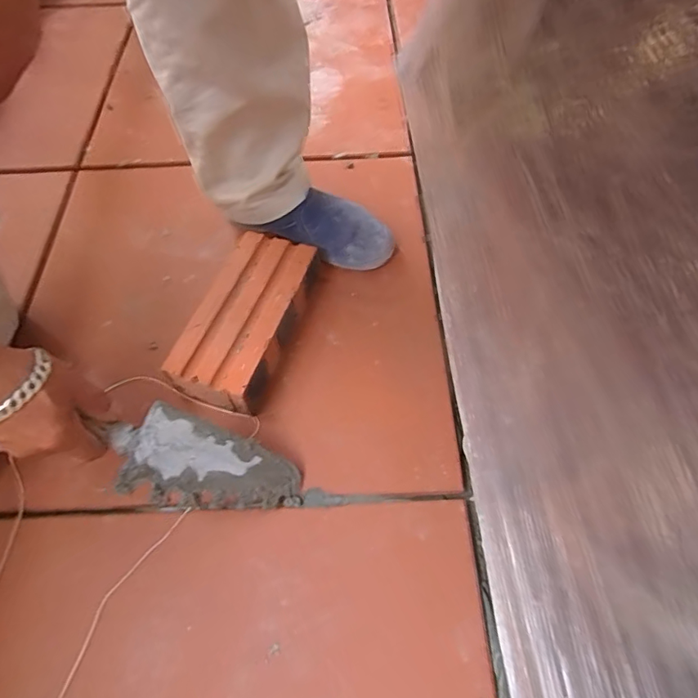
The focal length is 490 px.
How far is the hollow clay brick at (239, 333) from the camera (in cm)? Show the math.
Edge pixels: (288, 241), (198, 399)
Real size ≈ 20.6 cm
Size in pixels = √((288 − 198)² + (399 − 241)²) = 182 px
Depth = focal length × real size ÷ size in pixels = 490 × 20.6 ÷ 182 = 55.5 cm
